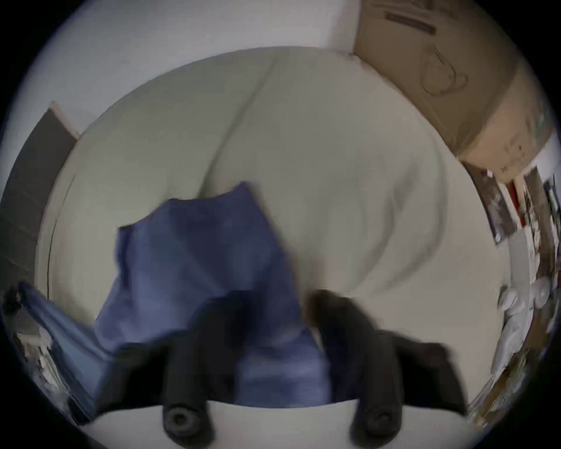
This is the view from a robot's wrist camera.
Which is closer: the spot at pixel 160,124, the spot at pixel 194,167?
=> the spot at pixel 194,167
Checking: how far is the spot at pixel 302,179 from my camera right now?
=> roughly 5.3 inches
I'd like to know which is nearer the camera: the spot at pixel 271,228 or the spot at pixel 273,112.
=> the spot at pixel 271,228
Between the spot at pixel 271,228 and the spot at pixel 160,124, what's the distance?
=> roughly 9.6 inches
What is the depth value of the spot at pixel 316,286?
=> roughly 4.2 inches
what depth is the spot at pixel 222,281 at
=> roughly 4.2 inches
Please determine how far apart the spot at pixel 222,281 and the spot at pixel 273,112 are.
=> roughly 7.3 inches
